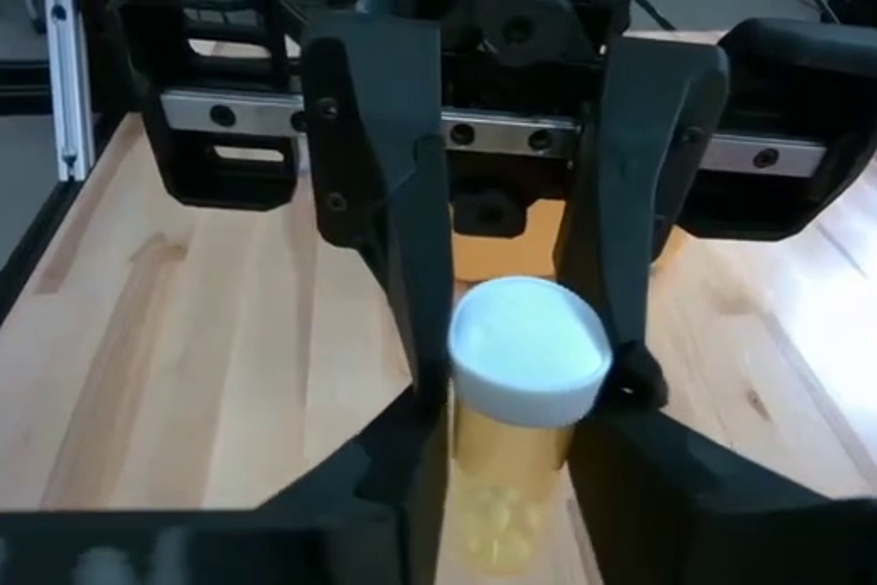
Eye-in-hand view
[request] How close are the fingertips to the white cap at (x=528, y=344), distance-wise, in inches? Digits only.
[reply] 1.3
